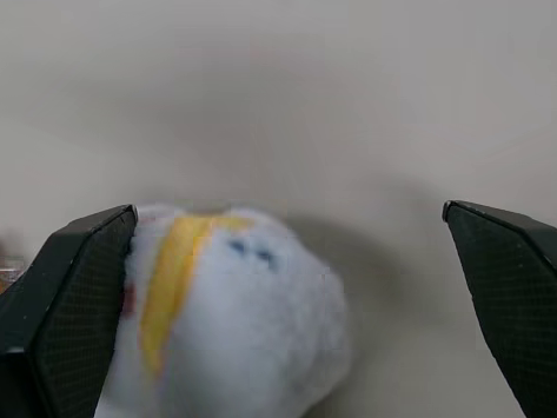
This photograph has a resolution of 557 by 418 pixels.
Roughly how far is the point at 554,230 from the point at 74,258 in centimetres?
7.8

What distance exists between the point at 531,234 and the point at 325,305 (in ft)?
0.131

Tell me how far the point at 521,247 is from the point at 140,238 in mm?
69

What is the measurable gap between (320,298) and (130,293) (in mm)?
38

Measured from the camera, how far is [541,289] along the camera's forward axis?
0.074 metres

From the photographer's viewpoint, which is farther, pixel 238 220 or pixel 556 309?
pixel 238 220

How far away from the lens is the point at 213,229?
0.300 feet

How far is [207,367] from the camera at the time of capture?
0.082m

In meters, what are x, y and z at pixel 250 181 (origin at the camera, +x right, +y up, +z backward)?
(-0.008, 0.008, -0.134)

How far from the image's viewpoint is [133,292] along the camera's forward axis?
8.7 cm

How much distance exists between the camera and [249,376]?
0.271 ft

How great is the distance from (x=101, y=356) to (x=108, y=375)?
0.010 metres

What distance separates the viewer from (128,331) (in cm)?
8.5

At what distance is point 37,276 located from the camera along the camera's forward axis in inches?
2.60

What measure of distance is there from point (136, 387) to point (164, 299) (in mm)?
17

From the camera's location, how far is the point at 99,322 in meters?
0.076

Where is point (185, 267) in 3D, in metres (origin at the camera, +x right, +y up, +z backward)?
(-0.017, -0.011, -0.086)

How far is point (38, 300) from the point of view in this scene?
6.2 centimetres

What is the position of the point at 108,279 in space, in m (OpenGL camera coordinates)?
(-0.030, -0.012, -0.080)
